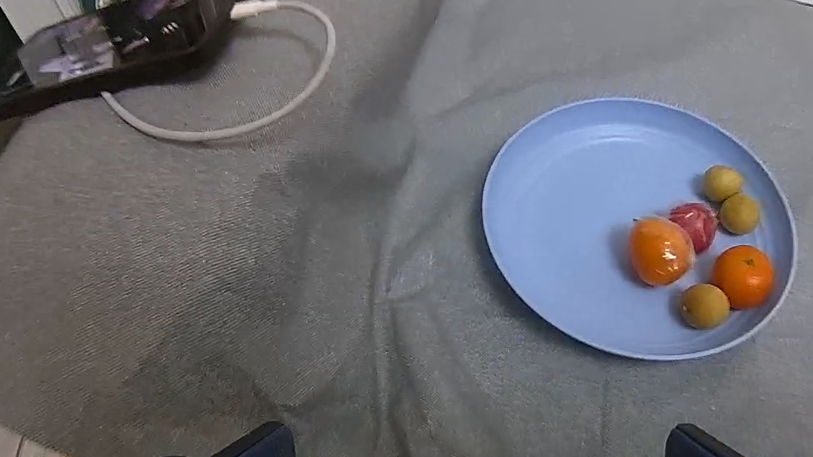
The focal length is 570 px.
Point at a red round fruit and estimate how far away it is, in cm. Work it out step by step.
Position in the image: (698, 220)
Edges: (683, 204), (712, 241)
Apparent size = √((712 − 683)² + (241 − 204)²) = 47 px
Physical size ≈ 2.9 cm
Depth = focal length × physical size / apparent size = 570 × 2.9 / 47 = 35.2 cm
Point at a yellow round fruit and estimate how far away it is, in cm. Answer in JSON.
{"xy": [702, 306], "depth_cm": 30.4}
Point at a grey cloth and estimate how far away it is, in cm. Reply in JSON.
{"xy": [149, 299], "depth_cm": 18.4}
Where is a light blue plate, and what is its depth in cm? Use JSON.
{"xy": [566, 188], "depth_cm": 36.7}
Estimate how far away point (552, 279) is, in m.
0.333
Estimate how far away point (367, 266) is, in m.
0.311
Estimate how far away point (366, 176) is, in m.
0.315
